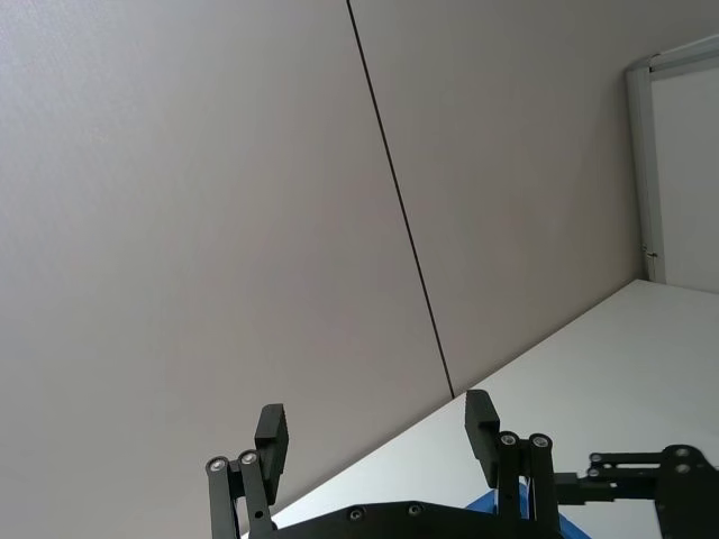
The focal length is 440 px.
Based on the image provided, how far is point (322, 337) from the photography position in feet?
1.70

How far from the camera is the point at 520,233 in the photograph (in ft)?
2.09

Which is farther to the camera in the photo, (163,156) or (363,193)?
(363,193)

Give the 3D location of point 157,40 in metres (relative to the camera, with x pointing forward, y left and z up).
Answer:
(0.396, 0.184, 0.201)

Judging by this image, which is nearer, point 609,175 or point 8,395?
point 8,395

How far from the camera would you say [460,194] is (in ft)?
1.90

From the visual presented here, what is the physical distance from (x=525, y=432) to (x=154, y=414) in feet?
1.35

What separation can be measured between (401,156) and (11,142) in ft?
1.24

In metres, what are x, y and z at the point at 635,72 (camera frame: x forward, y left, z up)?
(0.645, -0.403, 0.281)

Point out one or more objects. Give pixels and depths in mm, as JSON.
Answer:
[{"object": "grey wall", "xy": [226, 225], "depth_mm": 449}]

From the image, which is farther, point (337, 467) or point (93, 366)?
point (337, 467)

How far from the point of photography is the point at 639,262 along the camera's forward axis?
2.558ft

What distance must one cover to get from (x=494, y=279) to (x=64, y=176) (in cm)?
52.1

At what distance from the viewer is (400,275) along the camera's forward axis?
0.56 meters

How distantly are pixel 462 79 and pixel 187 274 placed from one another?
0.40 m

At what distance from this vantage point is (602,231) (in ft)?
2.37

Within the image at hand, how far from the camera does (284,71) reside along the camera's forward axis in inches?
17.86

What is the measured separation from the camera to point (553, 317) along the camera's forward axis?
699 mm
